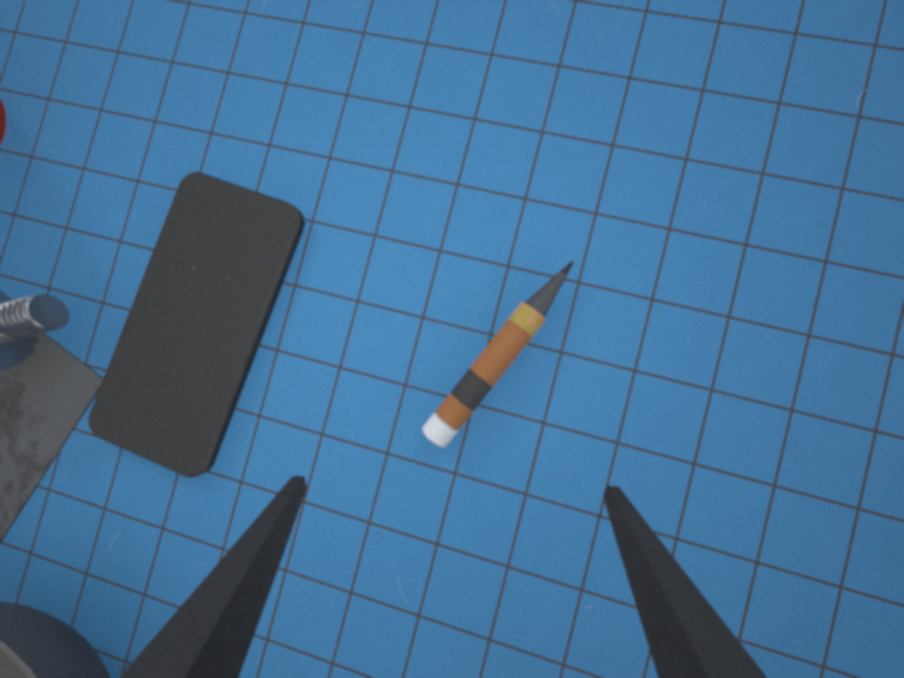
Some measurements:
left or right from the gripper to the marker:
right
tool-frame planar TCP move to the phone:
14 cm left, 1 cm up
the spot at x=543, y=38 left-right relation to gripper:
right
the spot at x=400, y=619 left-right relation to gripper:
left
